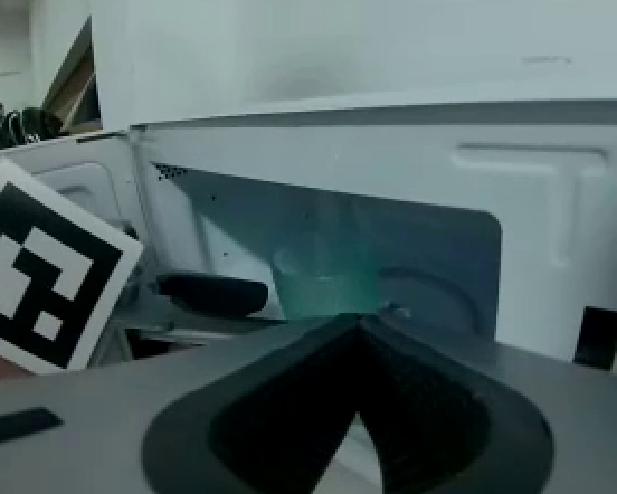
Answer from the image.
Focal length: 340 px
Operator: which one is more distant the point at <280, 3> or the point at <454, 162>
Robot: The point at <280, 3>, I'd say.
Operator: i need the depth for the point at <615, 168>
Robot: 0.057 m or so.
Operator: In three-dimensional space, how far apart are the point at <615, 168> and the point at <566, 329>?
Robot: It's about 0.051 m.
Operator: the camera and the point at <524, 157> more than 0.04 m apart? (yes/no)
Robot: yes
